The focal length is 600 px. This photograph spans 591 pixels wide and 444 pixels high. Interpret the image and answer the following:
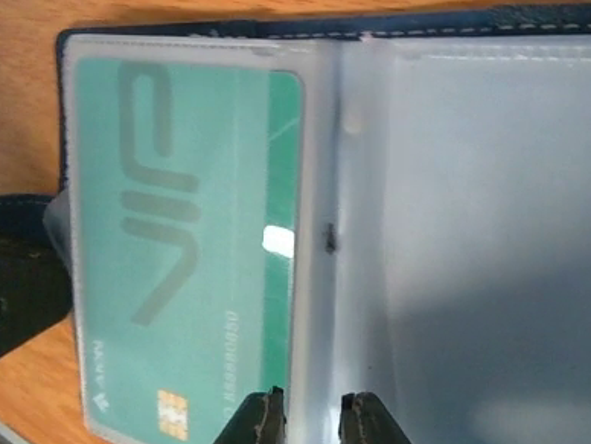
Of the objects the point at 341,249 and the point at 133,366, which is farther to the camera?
the point at 133,366

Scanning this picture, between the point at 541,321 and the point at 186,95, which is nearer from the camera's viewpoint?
the point at 541,321

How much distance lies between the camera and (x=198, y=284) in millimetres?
116

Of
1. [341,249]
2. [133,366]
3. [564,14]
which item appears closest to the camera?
[564,14]

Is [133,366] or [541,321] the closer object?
[541,321]

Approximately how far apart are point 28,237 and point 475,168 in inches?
4.60

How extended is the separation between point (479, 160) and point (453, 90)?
12 millimetres

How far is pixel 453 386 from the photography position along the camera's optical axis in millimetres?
99

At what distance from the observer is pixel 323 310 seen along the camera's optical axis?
10.9 cm

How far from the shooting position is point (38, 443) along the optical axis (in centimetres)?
18.2

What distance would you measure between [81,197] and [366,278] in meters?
0.07

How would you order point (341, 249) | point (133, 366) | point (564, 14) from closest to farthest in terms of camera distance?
1. point (564, 14)
2. point (341, 249)
3. point (133, 366)

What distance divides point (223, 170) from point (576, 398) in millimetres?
69

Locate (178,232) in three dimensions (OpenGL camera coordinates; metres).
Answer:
(-0.022, -0.002, -0.116)

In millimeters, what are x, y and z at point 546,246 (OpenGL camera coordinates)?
(37, -4, -87)

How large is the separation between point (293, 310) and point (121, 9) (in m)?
0.08

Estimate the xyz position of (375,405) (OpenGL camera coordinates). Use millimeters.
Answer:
(12, -26, -86)

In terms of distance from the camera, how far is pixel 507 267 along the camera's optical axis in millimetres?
91

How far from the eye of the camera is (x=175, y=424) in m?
0.13

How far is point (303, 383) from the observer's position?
112mm

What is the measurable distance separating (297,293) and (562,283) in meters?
0.04

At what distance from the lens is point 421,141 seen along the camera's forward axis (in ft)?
0.31

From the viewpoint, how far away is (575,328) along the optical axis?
0.09 metres
